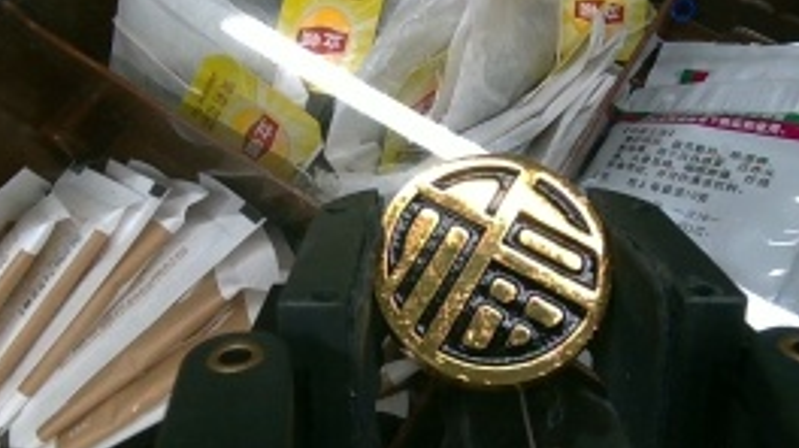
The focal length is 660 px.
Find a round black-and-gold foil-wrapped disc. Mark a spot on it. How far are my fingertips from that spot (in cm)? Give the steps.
Where the fingertips would meet: at (480, 231), depth ≈ 11.2 cm
Round black-and-gold foil-wrapped disc: at (491, 273), depth ≈ 8.6 cm
Forward = object depth - fingertip depth = 8.6 - 11.2 = -2.6 cm
Right of the fingertips ≈ -0.1 cm
Down from the fingertips ≈ 0.4 cm
Straight-line distance = √(forward² + right² + down²) = √((-2.6)² + (-0.1)² + 0.4²) = 2.6 cm
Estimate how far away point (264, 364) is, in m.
0.066
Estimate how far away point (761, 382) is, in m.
0.064
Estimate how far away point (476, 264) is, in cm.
8.7
